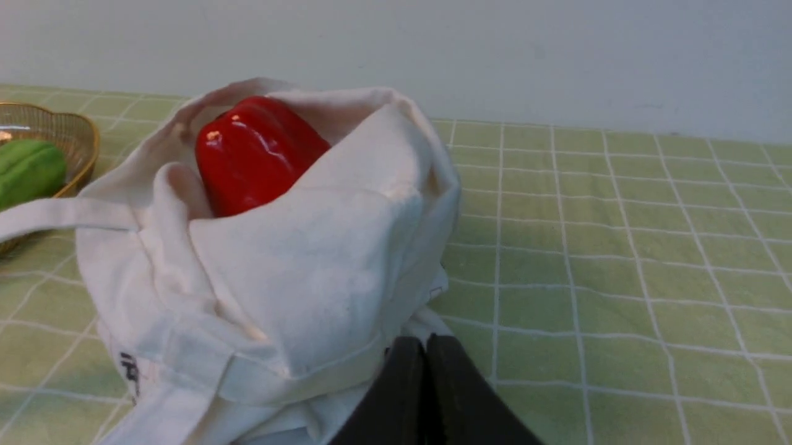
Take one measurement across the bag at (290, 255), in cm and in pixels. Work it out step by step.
True size ≈ 17.7 cm
Edges: (106, 346), (456, 174)
Size in the image = sqrt((456 - 106)^2 + (346 - 174)^2) = 390 px
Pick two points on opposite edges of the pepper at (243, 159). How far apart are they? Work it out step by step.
True size ≈ 6.9 cm
Edges: (204, 186), (303, 119)
Size in the image = sqrt((303 - 204)^2 + (186 - 119)^2) = 120 px
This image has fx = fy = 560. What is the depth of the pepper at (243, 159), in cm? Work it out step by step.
Distance = focal length * true size / size in the image = 560 * 6.9 / 120 = 32.2 cm
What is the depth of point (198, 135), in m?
0.329
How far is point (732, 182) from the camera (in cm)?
48.7
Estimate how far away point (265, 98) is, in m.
0.338
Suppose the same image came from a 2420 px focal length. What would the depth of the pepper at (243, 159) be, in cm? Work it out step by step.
Distance = focal length * true size / size in the image = 2420 * 6.9 / 120 = 139.2 cm
